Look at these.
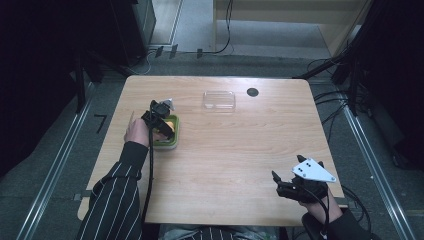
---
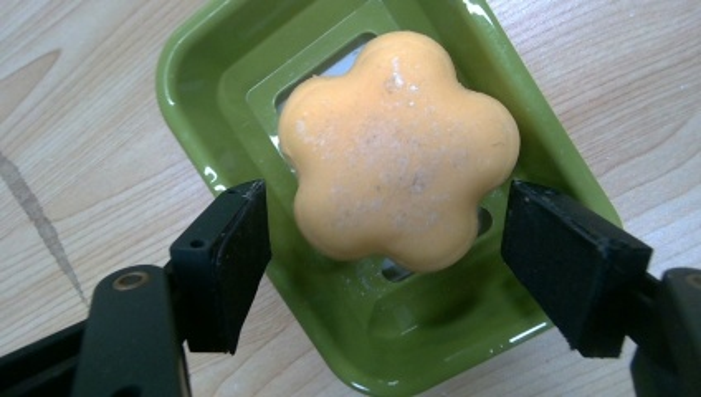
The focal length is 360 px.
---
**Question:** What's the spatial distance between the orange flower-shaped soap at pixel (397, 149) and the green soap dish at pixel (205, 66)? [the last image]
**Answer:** 7.3 centimetres.

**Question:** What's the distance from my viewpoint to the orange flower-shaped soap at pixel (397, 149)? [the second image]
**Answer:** 7.8 centimetres.

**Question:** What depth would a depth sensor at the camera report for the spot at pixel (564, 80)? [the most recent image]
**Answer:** 12.2 centimetres.

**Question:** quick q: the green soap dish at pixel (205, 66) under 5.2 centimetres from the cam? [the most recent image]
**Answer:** No.

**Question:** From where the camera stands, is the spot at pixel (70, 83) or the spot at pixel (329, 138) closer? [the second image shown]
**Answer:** The spot at pixel (329, 138).

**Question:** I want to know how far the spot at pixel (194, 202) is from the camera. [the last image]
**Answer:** 14.7 centimetres.

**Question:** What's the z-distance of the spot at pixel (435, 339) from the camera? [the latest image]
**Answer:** 11.4 centimetres.

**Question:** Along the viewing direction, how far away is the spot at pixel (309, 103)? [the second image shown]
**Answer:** 8.0 centimetres.

